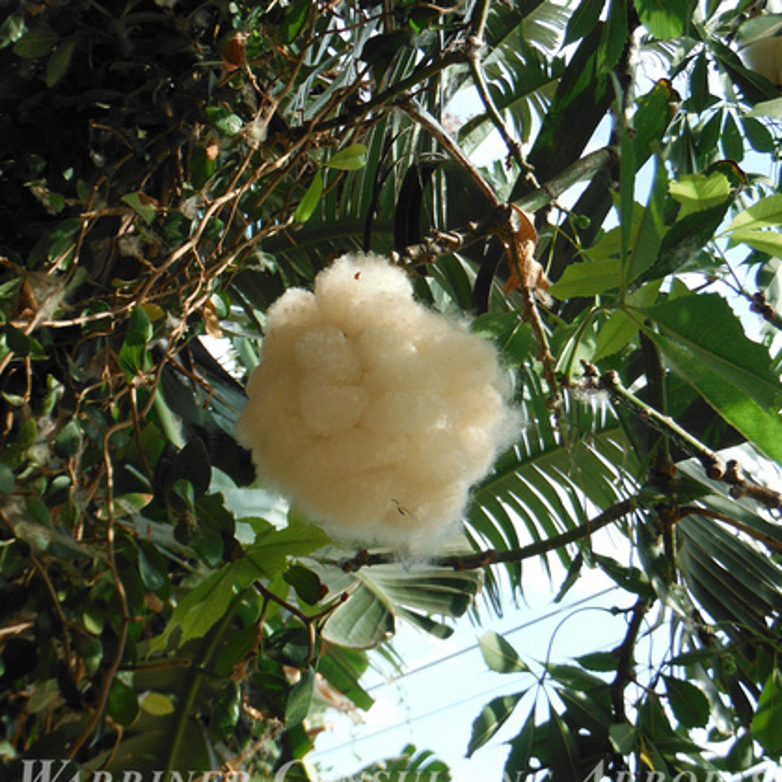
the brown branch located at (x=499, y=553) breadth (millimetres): 7
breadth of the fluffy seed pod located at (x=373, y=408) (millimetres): 143
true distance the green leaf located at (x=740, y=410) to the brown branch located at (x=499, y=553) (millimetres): 233
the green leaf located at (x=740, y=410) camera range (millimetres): 455
